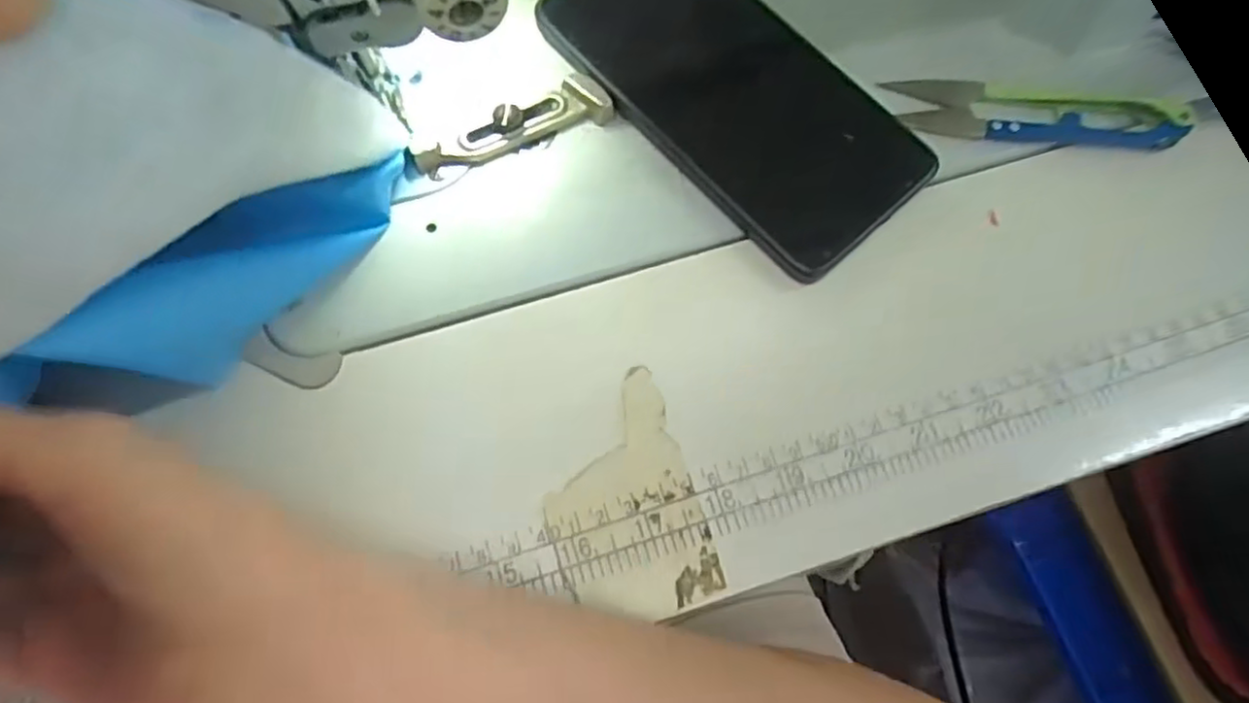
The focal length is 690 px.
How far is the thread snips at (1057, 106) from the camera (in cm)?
27.6
